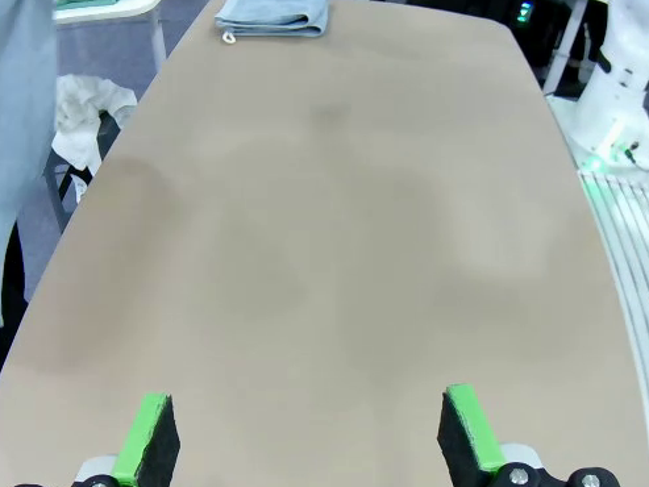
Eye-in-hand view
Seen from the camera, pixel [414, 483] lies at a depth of 32 centimetres.
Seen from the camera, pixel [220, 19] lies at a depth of 74 centimetres.
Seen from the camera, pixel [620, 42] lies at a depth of 67 centimetres.
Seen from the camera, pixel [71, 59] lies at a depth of 241 centimetres.
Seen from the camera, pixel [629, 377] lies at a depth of 39 centimetres.
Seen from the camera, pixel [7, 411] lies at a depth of 33 centimetres.
